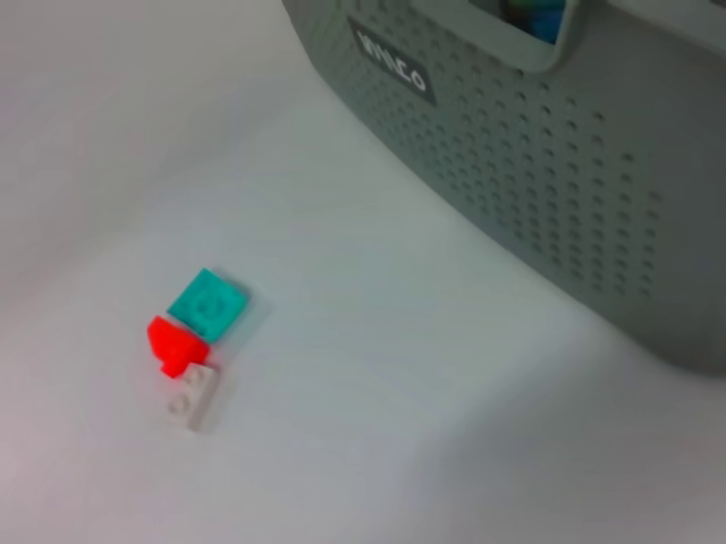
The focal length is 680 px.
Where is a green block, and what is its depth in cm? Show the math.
Location: (210, 305)
Endpoints: (191, 329), (226, 282)
Apparent size = sqrt((226 - 191)^2 + (329 - 282)^2) = 59 px
Real size: about 3.1 cm
Depth = focal length * real size / apparent size = 680 * 3.1 / 59 = 35.7 cm
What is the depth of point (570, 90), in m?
0.199
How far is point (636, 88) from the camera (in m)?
0.175
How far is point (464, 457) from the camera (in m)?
0.303
